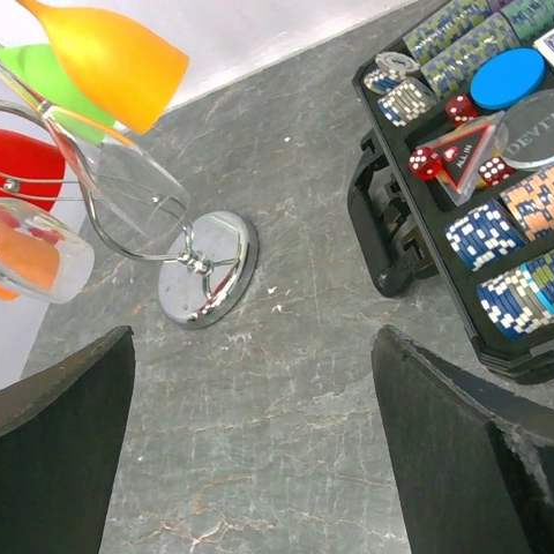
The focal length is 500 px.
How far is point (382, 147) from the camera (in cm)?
41.7
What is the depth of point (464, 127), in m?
0.367
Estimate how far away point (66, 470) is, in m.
0.095
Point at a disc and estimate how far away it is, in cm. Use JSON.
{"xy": [197, 297], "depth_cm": 55.4}
